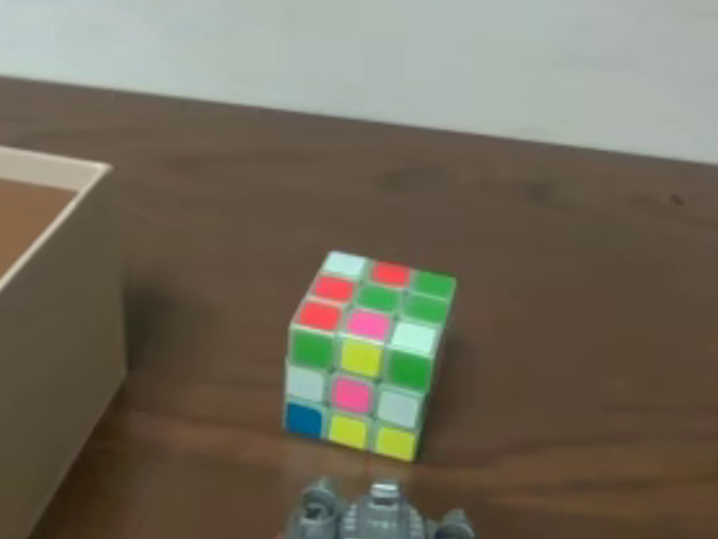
Tell me the distance from the viewpoint to the surface at <32, 143>. Measure in millimeters.
Approx. 532 millimetres
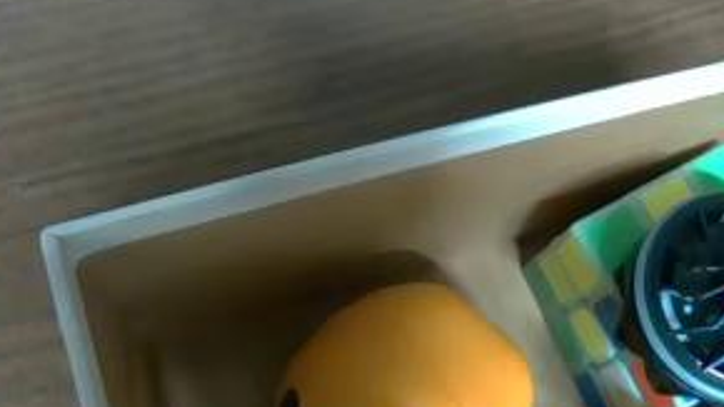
Tell me the distance from the viewpoint to the surface at <538, 298>. Measure in millimeters.
Approx. 245 millimetres
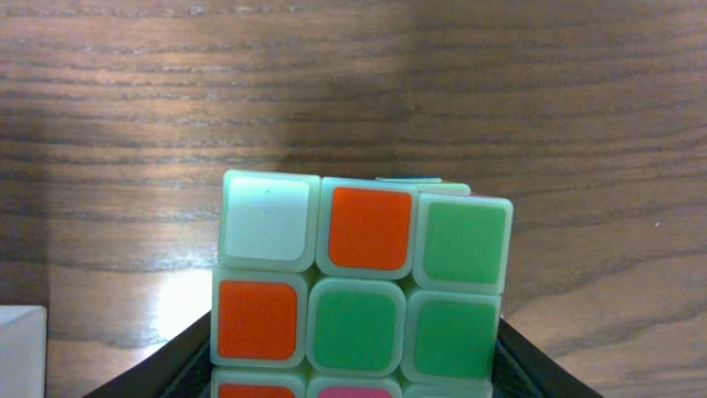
Tell me the distance from the viewpoint to the surface at <212, 88>. Measure in millimeters.
Approx. 120 millimetres
